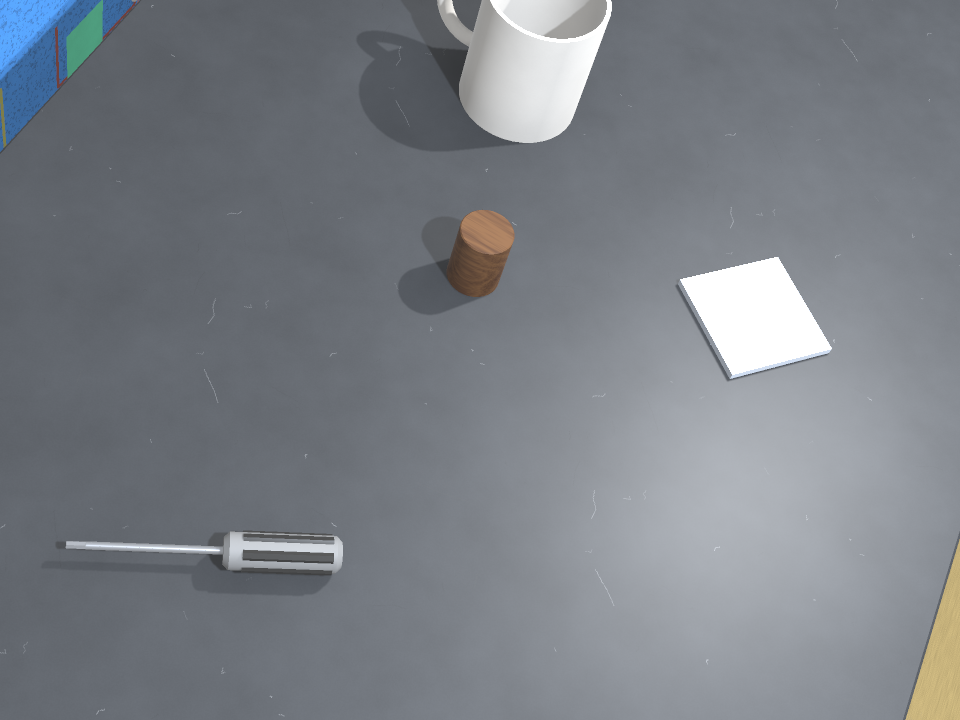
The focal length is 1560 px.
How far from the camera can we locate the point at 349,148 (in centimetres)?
100.6

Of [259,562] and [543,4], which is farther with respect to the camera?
[543,4]

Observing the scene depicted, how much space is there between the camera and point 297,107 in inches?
39.99

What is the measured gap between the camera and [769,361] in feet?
3.192

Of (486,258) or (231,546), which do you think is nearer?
(231,546)

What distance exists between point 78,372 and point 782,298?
1.446 feet

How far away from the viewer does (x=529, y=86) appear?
994 mm

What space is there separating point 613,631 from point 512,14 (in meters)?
0.427

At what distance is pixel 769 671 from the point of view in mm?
861

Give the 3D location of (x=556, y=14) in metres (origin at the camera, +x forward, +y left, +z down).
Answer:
(1.042, -0.051, -0.230)

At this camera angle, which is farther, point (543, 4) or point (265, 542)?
point (543, 4)

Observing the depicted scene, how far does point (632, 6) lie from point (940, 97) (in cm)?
23.6

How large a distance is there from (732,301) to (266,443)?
31.5cm

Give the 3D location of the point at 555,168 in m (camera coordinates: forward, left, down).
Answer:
(1.032, -0.050, -0.126)

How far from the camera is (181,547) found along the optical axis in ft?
2.680

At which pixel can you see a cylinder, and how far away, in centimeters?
(480, 253), 92.4 centimeters

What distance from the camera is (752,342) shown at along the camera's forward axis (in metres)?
0.979

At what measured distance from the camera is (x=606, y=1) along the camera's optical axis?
0.991m
